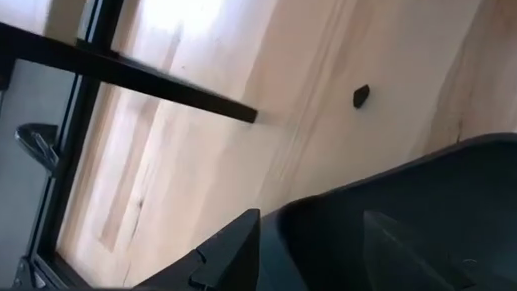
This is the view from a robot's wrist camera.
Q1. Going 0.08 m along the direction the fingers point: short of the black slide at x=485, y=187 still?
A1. no

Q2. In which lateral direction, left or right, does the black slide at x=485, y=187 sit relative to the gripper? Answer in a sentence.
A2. Relative to the end effector, the black slide at x=485, y=187 falls on the right.

